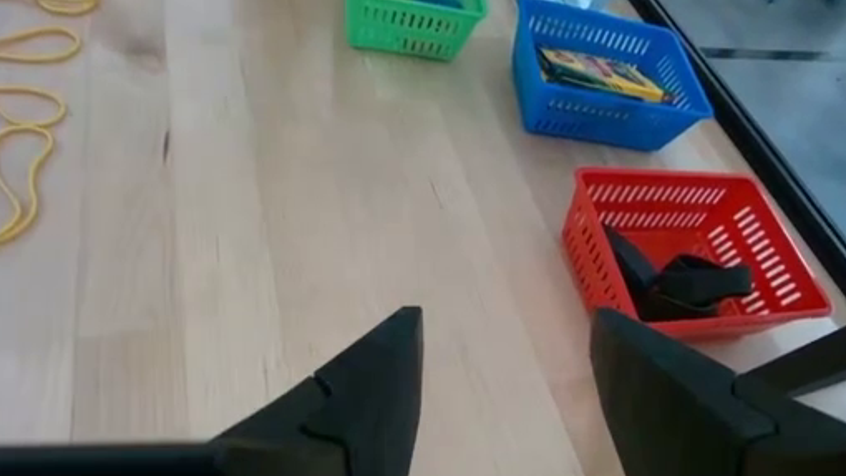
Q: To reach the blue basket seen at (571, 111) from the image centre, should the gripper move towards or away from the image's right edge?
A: towards
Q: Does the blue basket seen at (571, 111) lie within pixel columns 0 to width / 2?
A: no
